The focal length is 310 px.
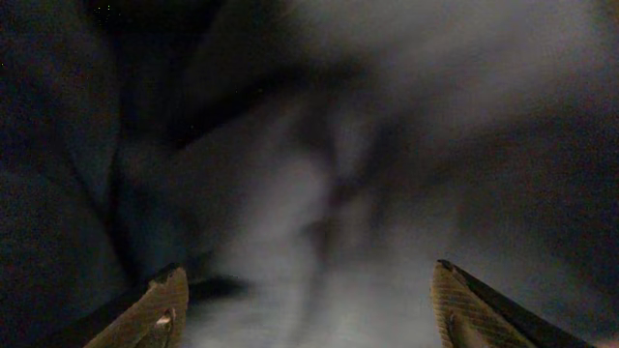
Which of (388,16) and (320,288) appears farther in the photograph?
(320,288)

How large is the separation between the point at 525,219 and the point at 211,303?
0.534 feet

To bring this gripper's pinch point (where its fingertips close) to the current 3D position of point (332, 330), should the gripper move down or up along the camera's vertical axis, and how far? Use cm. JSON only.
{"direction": "down", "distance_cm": 4.3}

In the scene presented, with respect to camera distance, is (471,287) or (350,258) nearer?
(471,287)

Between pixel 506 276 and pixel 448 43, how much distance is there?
9.5 centimetres

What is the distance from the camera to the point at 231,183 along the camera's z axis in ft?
0.540

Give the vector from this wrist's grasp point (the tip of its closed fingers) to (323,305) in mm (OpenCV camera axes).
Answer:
(9, 31, 60)

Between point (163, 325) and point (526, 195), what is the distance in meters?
0.130

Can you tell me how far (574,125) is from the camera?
109 millimetres

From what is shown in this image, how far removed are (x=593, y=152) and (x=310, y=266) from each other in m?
0.121

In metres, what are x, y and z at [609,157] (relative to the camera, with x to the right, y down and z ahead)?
(0.104, -0.005, 0.107)

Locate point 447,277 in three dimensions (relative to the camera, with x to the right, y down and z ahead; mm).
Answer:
(38, 28, 83)

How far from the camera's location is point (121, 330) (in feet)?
0.215

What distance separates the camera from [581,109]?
10.8 cm

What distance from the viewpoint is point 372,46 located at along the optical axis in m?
0.130

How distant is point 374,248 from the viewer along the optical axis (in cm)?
14.2

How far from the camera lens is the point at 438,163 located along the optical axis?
0.418ft

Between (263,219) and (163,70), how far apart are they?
0.323 ft

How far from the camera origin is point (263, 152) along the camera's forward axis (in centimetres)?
15.6

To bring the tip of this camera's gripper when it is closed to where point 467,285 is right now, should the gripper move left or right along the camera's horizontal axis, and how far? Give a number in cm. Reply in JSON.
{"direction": "right", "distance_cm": 3.9}

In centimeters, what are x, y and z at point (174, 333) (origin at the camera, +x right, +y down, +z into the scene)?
(-3.8, 4.6, 8.9)

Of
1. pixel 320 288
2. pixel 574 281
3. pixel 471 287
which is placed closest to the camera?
pixel 471 287

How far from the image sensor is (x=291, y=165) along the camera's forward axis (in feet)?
0.495

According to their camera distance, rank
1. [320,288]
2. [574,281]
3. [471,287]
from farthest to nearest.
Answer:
1. [320,288]
2. [574,281]
3. [471,287]

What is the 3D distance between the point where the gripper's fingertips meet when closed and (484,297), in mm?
48

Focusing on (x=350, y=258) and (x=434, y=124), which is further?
(x=350, y=258)
